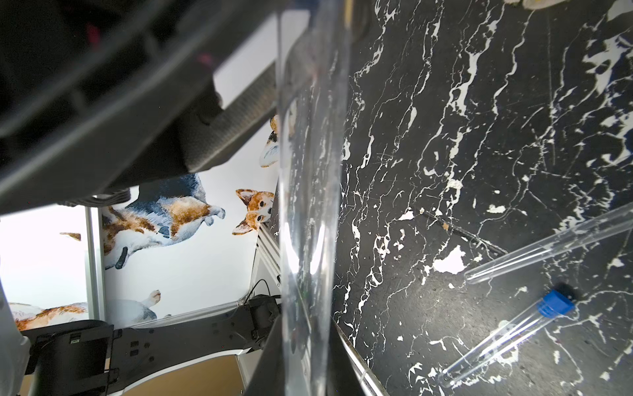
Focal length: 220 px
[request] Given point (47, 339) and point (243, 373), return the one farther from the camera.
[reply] Point (243, 373) is the more distant one.
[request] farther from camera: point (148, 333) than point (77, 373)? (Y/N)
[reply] Y
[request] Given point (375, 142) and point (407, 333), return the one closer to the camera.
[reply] Point (407, 333) is closer.
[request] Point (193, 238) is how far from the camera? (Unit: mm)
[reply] The camera is 615 millimeters from point (193, 238).
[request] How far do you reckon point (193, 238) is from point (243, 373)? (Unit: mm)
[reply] Looks like 359 millimeters.
